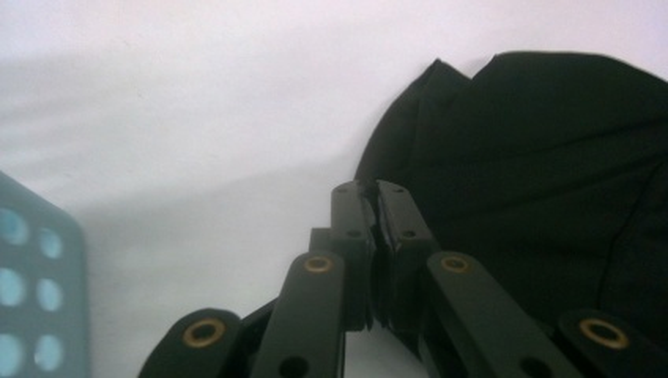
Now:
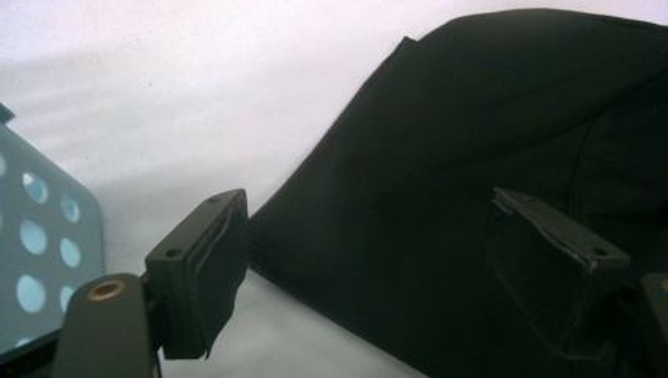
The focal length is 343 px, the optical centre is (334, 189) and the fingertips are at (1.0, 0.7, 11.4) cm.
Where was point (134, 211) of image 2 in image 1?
[122, 238]
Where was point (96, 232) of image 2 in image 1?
[78, 263]
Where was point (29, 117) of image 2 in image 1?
[3, 126]
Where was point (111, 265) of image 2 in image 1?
[93, 298]
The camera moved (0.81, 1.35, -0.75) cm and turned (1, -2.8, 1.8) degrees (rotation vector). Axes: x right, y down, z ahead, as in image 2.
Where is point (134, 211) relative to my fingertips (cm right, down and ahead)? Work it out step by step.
In image 1: (122, 238)
Lens distortion: small
With the camera's turn undone = (122, 238) rotated by (-1, 2.8, -1.8) degrees = (146, 249)
Parallax in y = 249 - 211 = 38 px
Pixels from centre = 249 - 189 = 60 px
Depth = (focal length * move down - pixels from centre * move ahead) / parallax = (343 * 1.35 - 60 * (-0.75)) / 38 = (463.05 - (-45)) / 38 = 508.05 / 38 = 13.4 cm
Right of the camera = (x - centre x) * depth / focal length = (134 - 334) * 13.4 / 343 = -7.8 cm
Down from the camera = (y - centre y) * depth / focal length = (211 - 189) * 13.4 / 343 = 0.9 cm
From the fingertips = (right, down, depth) - fingertips = (-7.8, 0.9, 13.4) - (1.0, 0.7, 11.4) = (-8.8, 0.2, 2.0) cm
Between the fingers? no
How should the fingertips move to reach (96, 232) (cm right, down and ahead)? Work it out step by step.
In image 1: (78, 263)
Lens distortion: small
With the camera's turn undone = (78, 263) rotated by (-1, 2.8, -1.8) degrees = (105, 274)
Parallax in y = 274 - 232 = 42 px
Pixels from centre = 274 - 189 = 85 px
Depth = (focal length * move down - pixels from centre * move ahead) / parallax = (343 * 1.35 - 85 * (-0.75)) / 42 = (463.05 - (-63.75)) / 42 = 526.8 / 42 = 12.5 cm
Right of the camera = (x - centre x) * depth / focal length = (96 - 334) * 12.5 / 343 = -8.7 cm
Down from the camera = (y - centre y) * depth / focal length = (232 - 189) * 12.5 / 343 = 1.6 cm
From the fingertips = (right, down, depth) - fingertips = (-8.7, 1.6, 12.5) - (1.0, 0.7, 11.4) = (-9.7, 0.9, 1.1) cm
Between the fingers? no
